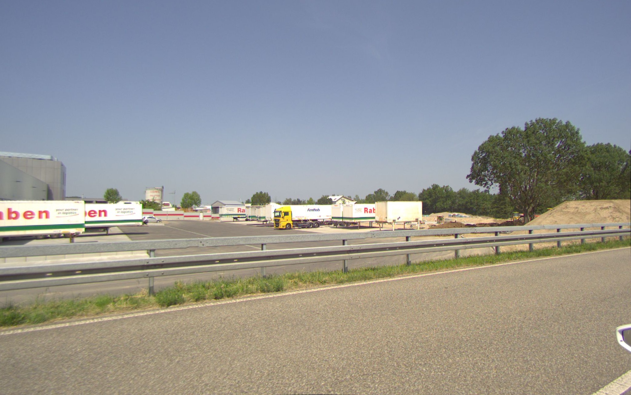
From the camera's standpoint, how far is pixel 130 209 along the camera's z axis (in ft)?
144

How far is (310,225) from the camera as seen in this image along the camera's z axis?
5398 cm

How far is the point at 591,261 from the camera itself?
344 inches

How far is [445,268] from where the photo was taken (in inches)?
300

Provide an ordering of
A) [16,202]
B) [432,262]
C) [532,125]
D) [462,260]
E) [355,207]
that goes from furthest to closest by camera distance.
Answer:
[355,207], [532,125], [16,202], [462,260], [432,262]

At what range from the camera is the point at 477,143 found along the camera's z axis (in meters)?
38.9

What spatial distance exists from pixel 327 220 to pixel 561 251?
169 feet

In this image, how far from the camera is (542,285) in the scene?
6052 millimetres

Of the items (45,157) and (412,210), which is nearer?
(412,210)

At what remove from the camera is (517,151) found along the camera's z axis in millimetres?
34401

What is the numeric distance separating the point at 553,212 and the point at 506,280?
27.9 m

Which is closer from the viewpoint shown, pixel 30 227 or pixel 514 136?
pixel 30 227

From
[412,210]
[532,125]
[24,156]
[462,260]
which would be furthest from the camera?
[24,156]

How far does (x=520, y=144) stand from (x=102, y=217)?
167ft

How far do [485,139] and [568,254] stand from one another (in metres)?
32.4

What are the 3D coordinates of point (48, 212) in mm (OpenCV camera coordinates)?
(-22164, 998, 26611)

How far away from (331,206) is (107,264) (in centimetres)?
4124

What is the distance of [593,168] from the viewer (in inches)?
1902

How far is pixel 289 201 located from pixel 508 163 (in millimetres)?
38943

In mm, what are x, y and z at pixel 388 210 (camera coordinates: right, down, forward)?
(9888, 1383, 45567)

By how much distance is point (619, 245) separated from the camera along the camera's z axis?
41.1ft

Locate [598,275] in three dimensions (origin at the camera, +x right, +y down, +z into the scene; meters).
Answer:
(6.11, 1.57, 7.05)

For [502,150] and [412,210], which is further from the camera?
[412,210]
